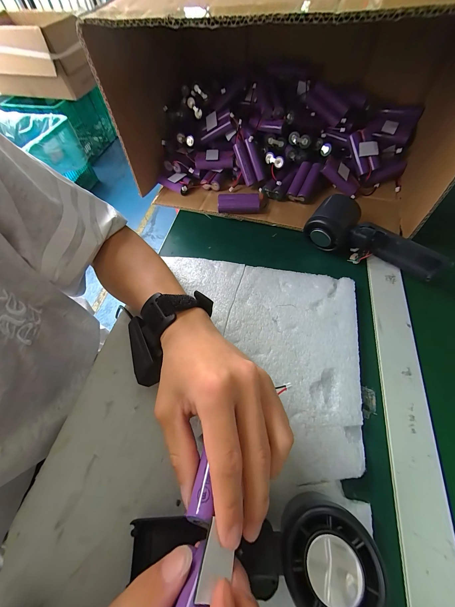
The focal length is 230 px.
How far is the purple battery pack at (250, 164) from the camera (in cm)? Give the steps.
Edge pixels: (238, 135), (256, 184)
Physical size ≈ 8.7 cm
Size in pixels = √((256 - 238)² + (184 - 135)²) = 52 px
Depth = focal length · physical size / size in pixels = 230 · 8.7 / 52 = 38.5 cm
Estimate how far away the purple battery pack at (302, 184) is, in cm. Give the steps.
Edge pixels: (315, 162), (296, 201)
Physical size ≈ 7.1 cm
Size in pixels = √((315 - 296)² + (201 - 162)²) = 43 px
Depth = focal length · physical size / size in pixels = 230 · 7.1 / 43 = 38.0 cm
